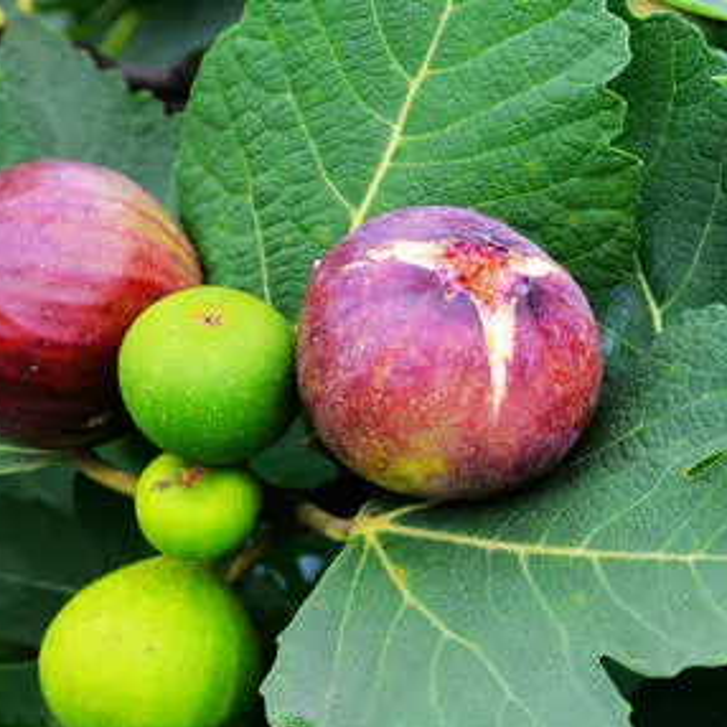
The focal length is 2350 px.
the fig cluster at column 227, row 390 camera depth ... 393 mm
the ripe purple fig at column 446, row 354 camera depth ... 372 mm
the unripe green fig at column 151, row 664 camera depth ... 393 mm
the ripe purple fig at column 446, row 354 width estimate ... 49 mm
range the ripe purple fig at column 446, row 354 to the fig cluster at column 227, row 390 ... 40 mm
